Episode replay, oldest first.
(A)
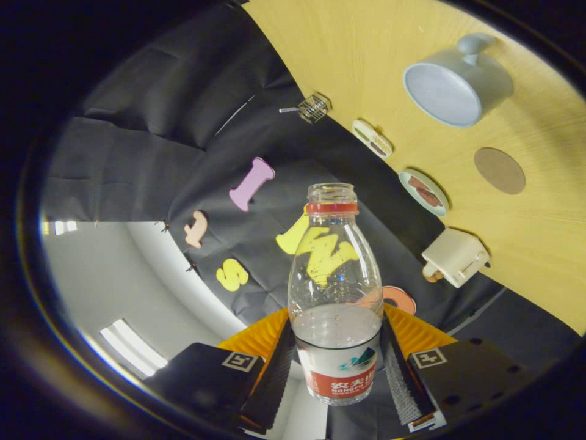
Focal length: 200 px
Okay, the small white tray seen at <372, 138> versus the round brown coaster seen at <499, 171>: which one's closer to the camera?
The round brown coaster
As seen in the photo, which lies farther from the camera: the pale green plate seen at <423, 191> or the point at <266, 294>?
The point at <266, 294>
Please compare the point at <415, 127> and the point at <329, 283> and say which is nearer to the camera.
The point at <329, 283>
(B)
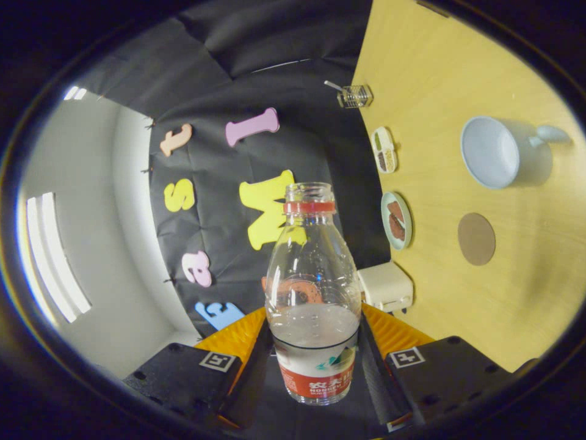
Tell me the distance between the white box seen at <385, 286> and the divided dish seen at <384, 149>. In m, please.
About 0.487m
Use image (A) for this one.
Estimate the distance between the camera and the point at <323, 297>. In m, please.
About 0.092m
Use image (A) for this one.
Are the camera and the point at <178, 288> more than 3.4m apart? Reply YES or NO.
NO
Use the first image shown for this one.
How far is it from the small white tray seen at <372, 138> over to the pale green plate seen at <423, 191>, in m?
About 0.243m
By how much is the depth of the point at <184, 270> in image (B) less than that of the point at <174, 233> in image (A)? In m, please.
0.256m
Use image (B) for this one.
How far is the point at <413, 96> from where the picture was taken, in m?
About 0.286m
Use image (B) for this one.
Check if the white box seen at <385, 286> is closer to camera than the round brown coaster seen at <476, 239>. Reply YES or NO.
NO
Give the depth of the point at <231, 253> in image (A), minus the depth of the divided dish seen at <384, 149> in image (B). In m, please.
0.586m
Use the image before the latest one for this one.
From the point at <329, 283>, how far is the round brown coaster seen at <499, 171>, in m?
About 0.319m
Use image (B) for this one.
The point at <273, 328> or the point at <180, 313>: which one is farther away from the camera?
The point at <180, 313>
